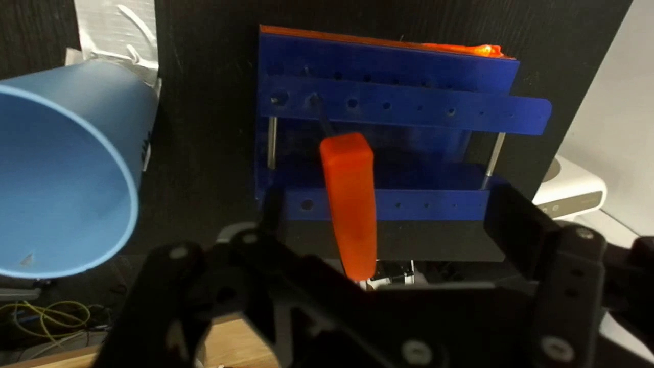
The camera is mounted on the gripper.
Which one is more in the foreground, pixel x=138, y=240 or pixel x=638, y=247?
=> Pixel x=638, y=247.
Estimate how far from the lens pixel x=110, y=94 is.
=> 19.2 cm.
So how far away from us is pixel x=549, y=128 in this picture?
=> 33.6 cm.
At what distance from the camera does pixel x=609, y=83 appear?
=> 109.7 cm.
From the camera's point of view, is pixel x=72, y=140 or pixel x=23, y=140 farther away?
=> Pixel x=72, y=140.
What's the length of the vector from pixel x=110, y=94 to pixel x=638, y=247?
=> 22.8 cm.
